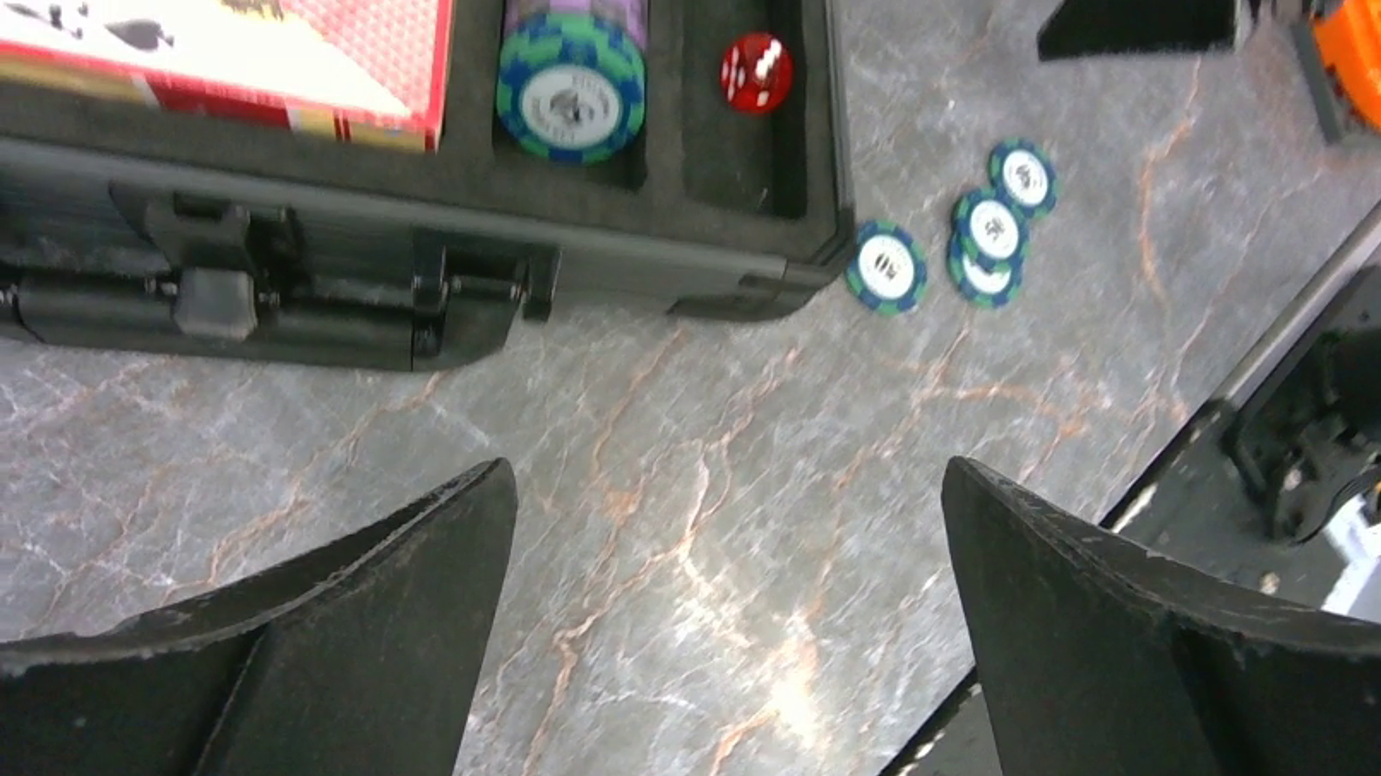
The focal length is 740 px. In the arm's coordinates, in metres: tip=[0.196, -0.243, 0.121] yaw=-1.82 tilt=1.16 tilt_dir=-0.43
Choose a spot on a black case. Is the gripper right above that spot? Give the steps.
Black case: pixel (209, 237)
Where the gripper would land: (610, 515)
Offset right in the picture ~ -0.104 m
Offset up in the picture ~ 0.053 m
Picture right, in the arm's axes = (cos(yaw), sin(yaw)) = (cos(-1.82), sin(-1.82)) = (-0.247, -0.969)
Picture up, in the arm's axes = (-sin(yaw), cos(yaw)) = (0.969, -0.247)
Move = offset right * picture right + offset up * picture up = -0.104 * (-0.247, -0.969) + 0.053 * (0.969, -0.247) = (0.077, 0.088) m
New position = tip + move = (0.196, -0.243) + (0.077, 0.088) = (0.273, -0.155) m
Distance to move = sqrt(0.077**2 + 0.088**2) = 0.117 m
Lined up (within 0.02 m)? 0.117 >= 0.02, so no
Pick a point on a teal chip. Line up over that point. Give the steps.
Teal chip: pixel (890, 268)
Where the gripper would land: (610, 515)
Offset right in the picture ~ 0.112 m
Offset up in the picture ~ 0.103 m
Picture right, in the arm's axes = (cos(yaw), sin(yaw)) = (cos(-1.82), sin(-1.82)) = (-0.247, -0.969)
Picture up, in the arm's axes = (-sin(yaw), cos(yaw)) = (0.969, -0.247)
Move = offset right * picture right + offset up * picture up = 0.112 * (-0.247, -0.969) + 0.103 * (0.969, -0.247) = (0.072, -0.134) m
New position = tip + move = (0.196, -0.243) + (0.072, -0.134) = (0.268, -0.377) m
Distance to move = sqrt(0.072**2 + (-0.134)**2) = 0.152 m
Lined up already (within 0.02 m)? 0.152 >= 0.02, so no
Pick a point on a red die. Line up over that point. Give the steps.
Red die: pixel (754, 62)
Where the gripper would land: (610, 515)
Offset right in the picture ~ 0.029 m
Offset up in the picture ~ 0.141 m
Picture right, in the arm's axes = (cos(yaw), sin(yaw)) = (cos(-1.82), sin(-1.82)) = (-0.247, -0.969)
Picture up, in the arm's axes = (-sin(yaw), cos(yaw)) = (0.969, -0.247)
Move = offset right * picture right + offset up * picture up = 0.029 * (-0.247, -0.969) + 0.141 * (0.969, -0.247) = (0.129, -0.063) m
New position = tip + move = (0.196, -0.243) + (0.129, -0.063) = (0.325, -0.306) m
Distance to move = sqrt(0.129**2 + (-0.063)**2) = 0.144 m
Lined up already (within 0.02 m)? 0.144 >= 0.02, so no
